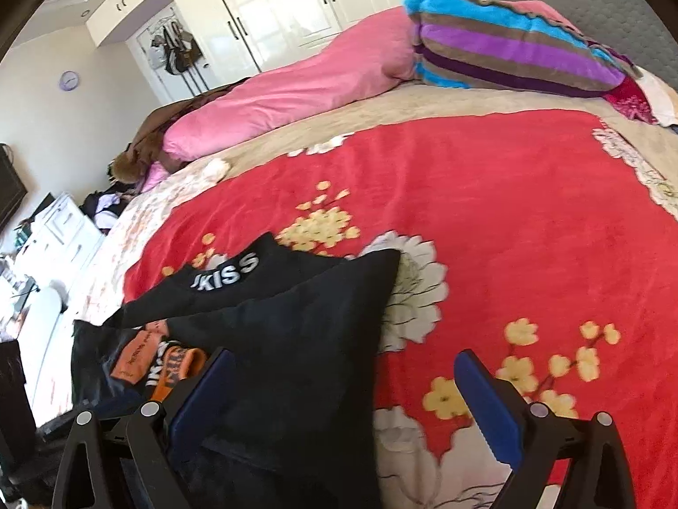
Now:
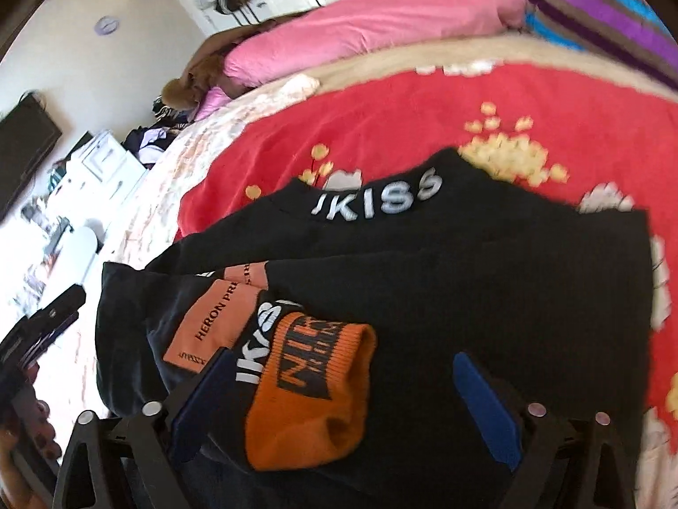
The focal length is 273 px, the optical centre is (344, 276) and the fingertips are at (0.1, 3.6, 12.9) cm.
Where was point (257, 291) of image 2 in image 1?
[161, 336]
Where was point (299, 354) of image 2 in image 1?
[172, 367]
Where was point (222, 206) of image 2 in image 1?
[148, 282]
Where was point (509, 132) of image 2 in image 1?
[327, 205]
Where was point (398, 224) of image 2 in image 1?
[234, 290]
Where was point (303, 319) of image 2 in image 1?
[176, 348]
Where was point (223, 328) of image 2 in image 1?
[143, 358]
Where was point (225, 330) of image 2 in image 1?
[144, 359]
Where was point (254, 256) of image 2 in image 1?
[163, 315]
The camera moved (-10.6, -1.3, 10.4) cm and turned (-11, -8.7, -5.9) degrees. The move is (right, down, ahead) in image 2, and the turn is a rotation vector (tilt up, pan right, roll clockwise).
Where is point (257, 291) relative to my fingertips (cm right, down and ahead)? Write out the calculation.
Same point in image 1: (161, 336)
Lens distortion: too large to triangulate
Estimated depth: about 17.2 cm
Right of the camera: about -5.7 cm
Down from the camera: about 1.0 cm
Offset = (right, down, depth) - fingertips = (-5.7, 1.0, 17.2) - (0.1, 3.6, 12.9) = (-5.8, -2.6, 4.3) cm
Between the fingers? no
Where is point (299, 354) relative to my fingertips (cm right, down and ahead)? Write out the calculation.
Same point in image 1: (172, 367)
Lens distortion: too large to triangulate
Estimated depth: about 13.1 cm
Right of the camera: about -2.3 cm
Down from the camera: about 3.9 cm
Offset = (right, down, depth) - fingertips = (-2.3, 3.9, 13.1) - (0.1, 3.6, 12.9) = (-2.4, 0.3, 0.2) cm
Between the fingers? maybe
